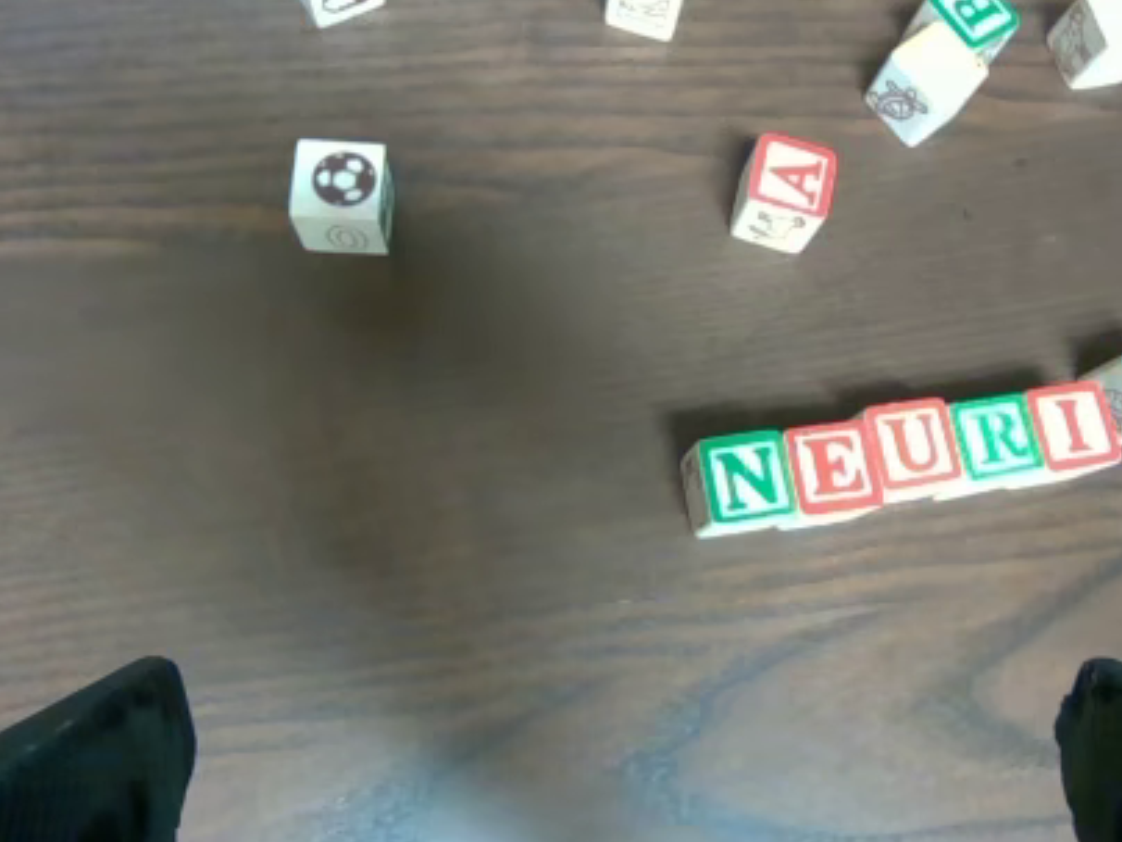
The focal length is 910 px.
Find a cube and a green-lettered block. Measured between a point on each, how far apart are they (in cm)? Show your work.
Cube: at (342, 184), depth ~ 30.8 cm
Green-lettered block: at (737, 465), depth ~ 29.7 cm
Offset in the image plane ~ 16.3 cm
Depth offset = 30.8 - 29.7 = 1.1 cm
Total distance = sqrt(offset in the image plane**2 + depth offset**2) = sqrt(16.3**2 + 1.1**2) = 16.3 cm
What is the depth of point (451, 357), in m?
0.33
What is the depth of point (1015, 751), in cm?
31.1
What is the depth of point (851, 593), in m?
0.32
